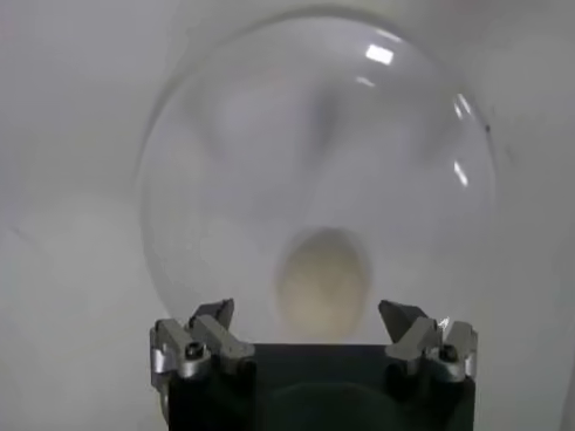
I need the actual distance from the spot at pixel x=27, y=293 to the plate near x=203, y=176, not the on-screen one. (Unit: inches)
7.0
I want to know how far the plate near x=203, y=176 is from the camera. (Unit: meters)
0.328
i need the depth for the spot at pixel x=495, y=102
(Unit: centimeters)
35.7
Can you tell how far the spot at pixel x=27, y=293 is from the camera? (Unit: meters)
0.323
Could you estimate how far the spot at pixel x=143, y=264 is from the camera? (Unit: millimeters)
332
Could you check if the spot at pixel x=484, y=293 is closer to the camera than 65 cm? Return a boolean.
true
